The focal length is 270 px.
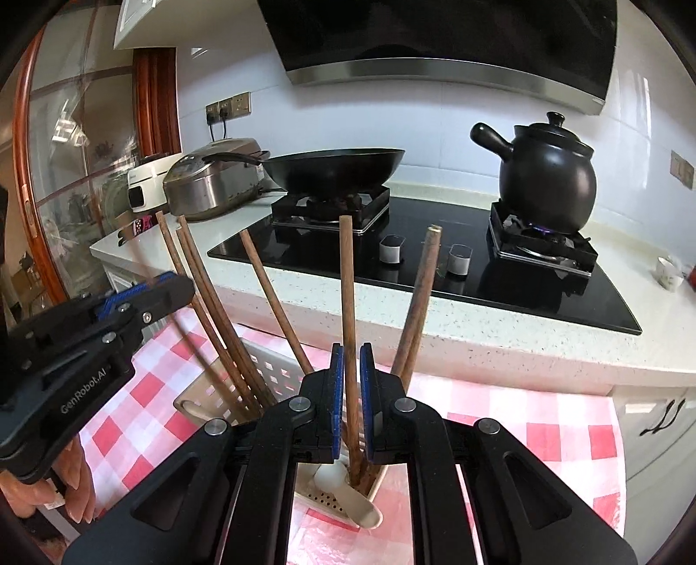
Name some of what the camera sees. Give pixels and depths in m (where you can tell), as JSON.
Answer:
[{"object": "white spoon", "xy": [353, 500], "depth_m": 0.131}, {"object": "upright chopstick", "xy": [347, 304]}]

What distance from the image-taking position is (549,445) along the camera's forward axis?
0.220 meters

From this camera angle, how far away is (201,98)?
2.688 ft

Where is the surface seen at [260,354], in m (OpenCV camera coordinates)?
(-0.073, 0.055, 0.206)

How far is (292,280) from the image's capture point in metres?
0.386

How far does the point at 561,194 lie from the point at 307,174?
451mm

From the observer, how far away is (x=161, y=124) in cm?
88.0

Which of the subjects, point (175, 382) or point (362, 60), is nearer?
point (175, 382)

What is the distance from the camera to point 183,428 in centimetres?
26.8

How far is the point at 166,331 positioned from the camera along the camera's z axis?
0.429 meters

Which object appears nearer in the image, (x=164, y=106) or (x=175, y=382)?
(x=175, y=382)

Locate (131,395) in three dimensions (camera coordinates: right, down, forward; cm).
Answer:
(-35.1, 17.4, 29.7)

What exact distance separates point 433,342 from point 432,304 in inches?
2.30

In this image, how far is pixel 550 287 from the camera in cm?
33.8

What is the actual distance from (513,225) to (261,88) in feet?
3.031

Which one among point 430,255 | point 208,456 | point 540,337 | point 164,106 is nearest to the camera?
point 208,456

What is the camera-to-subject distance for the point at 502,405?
286 mm

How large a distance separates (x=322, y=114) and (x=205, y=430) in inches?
35.60
